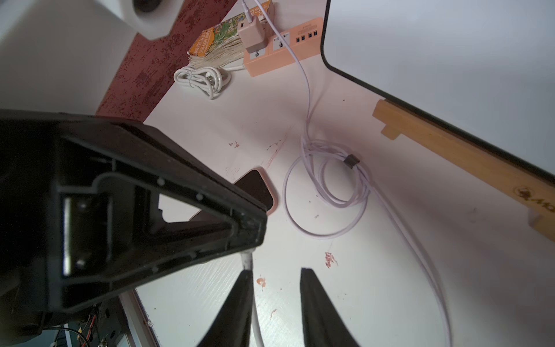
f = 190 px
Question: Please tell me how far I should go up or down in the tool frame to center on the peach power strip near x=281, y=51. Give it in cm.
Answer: 11.0 centimetres up

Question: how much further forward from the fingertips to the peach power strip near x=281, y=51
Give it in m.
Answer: 0.354 metres

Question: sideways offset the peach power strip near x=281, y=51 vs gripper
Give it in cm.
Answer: 1.1 centimetres right

